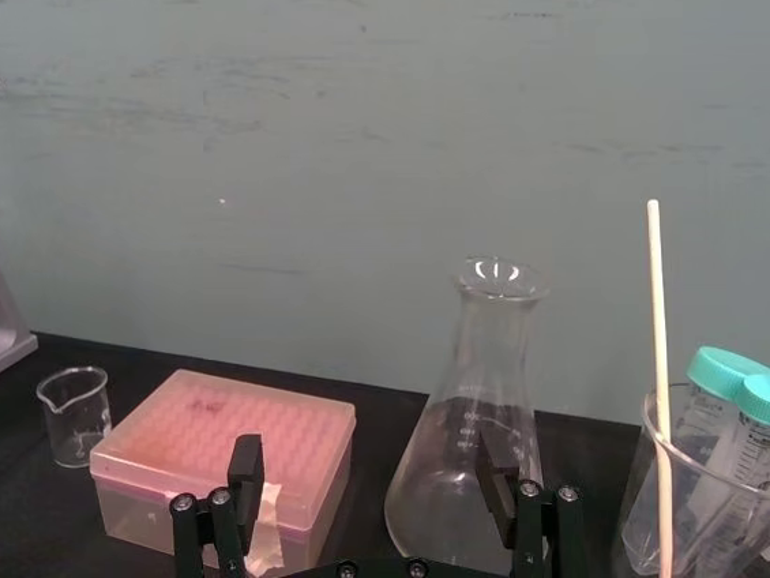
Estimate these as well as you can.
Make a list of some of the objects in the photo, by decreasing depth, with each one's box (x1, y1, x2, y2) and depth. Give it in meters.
small glass beaker: [37, 367, 112, 468], 0.308 m
pink pipette tip box: [90, 371, 356, 575], 0.277 m
glass Erlenmeyer flask: [384, 258, 546, 575], 0.255 m
small glass beaker: [611, 384, 770, 578], 0.218 m

